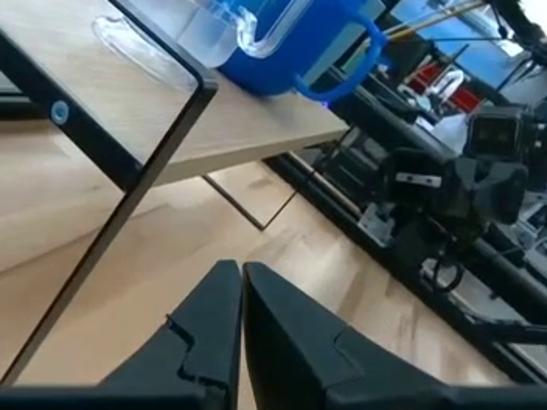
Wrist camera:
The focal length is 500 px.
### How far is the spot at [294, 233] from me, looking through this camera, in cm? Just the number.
59.9

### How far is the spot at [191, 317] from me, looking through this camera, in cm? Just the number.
7.6

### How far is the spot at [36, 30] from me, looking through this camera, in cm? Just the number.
17.7

